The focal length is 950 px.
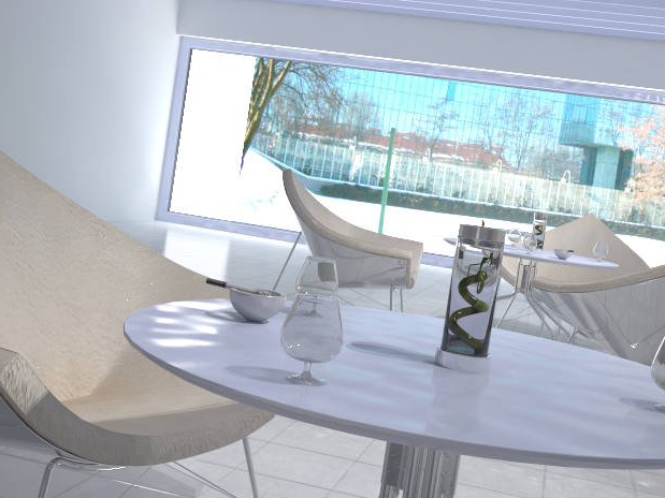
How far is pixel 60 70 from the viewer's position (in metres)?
7.96

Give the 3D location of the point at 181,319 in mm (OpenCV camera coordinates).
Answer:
(-206, 95, 1301)

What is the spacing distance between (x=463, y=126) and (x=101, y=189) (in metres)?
4.36

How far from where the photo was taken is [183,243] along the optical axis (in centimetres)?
813

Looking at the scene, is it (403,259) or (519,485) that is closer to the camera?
(519,485)

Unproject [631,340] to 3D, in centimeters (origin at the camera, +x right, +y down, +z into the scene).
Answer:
(111, 34, 354)

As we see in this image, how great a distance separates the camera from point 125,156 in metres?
9.36

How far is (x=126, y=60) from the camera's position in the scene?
29.7ft

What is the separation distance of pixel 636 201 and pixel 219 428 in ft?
32.0

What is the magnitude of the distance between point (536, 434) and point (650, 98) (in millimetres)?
8731

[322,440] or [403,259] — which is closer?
[322,440]

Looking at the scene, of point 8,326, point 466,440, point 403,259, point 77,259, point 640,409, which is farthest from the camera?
point 403,259

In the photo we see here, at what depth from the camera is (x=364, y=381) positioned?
107 cm

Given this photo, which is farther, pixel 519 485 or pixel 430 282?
pixel 430 282

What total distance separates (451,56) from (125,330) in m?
8.54

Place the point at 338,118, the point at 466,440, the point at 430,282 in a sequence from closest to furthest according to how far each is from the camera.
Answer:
the point at 466,440
the point at 430,282
the point at 338,118

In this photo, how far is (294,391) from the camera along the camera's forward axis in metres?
0.98

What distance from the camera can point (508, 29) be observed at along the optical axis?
9.20 metres

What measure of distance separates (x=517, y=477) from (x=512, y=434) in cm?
184

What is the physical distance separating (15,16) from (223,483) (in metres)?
5.87

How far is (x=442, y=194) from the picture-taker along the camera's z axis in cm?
1120

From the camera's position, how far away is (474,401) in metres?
1.05

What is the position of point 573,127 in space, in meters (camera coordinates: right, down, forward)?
(2.75, -1.39, 10.81)
